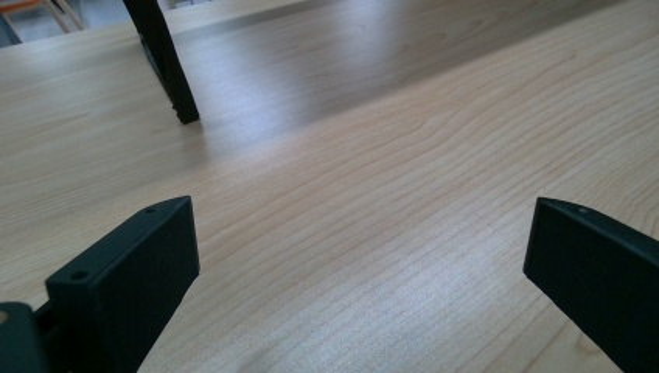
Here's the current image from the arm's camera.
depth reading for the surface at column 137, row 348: 2.7 in
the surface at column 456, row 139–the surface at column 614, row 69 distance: 7.7 in
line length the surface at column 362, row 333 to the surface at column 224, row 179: 5.6 in
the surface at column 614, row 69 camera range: 12.3 in
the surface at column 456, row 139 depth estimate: 10.1 in
